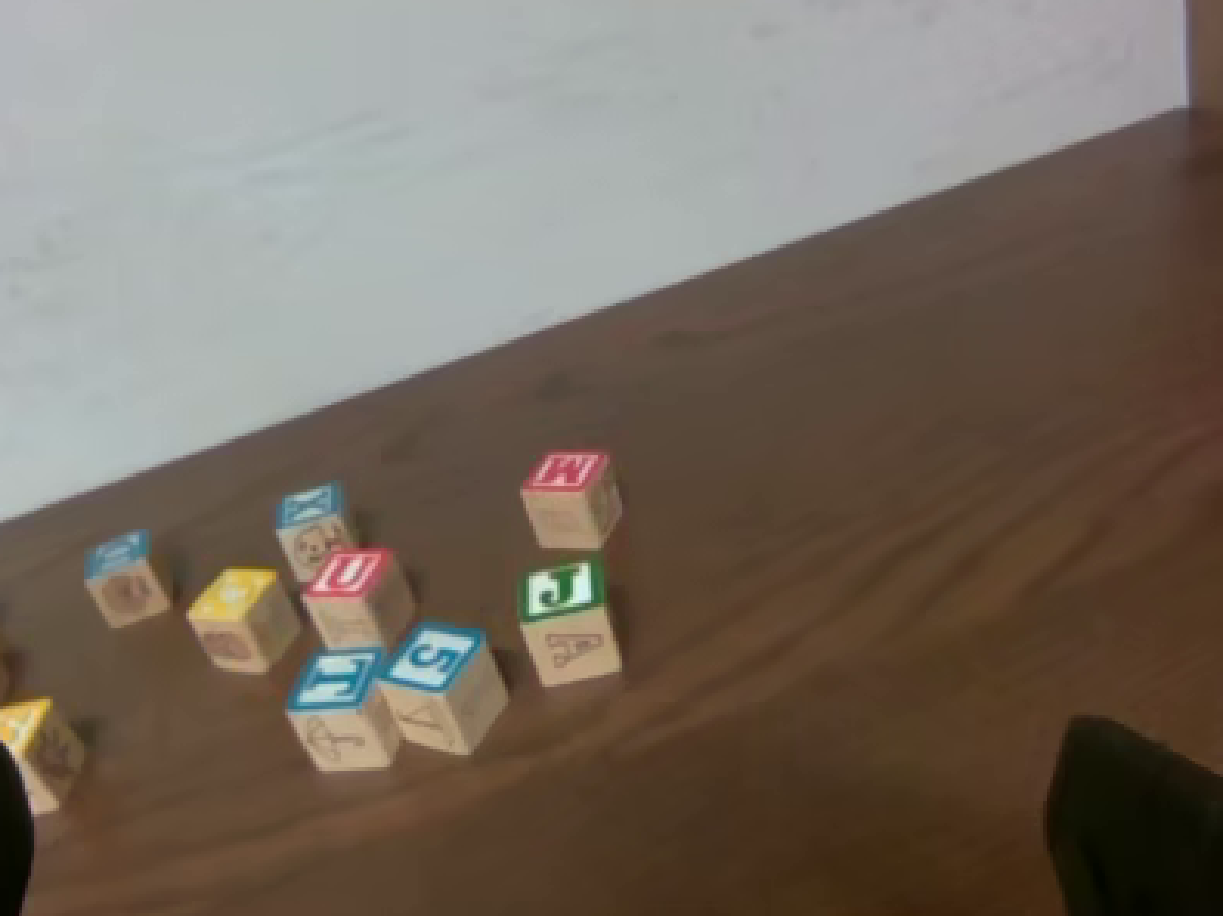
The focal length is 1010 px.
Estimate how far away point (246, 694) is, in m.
0.404
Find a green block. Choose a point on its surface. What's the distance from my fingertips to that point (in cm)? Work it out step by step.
Where the fingertips would meet: pixel (518, 831), depth ≈ 9.5 cm
Green block: pixel (561, 592), depth ≈ 35.3 cm
Forward = object depth - fingertip depth = 35.3 - 9.5 = 25.8 cm
Right of the fingertips ≈ 1.5 cm
Down from the fingertips ≈ 1.1 cm
Straight-line distance = √(forward² + right² + down²) = √(25.8² + 1.5² + 1.1²) = 25.9 cm
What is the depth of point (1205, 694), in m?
0.278
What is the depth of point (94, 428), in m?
0.602
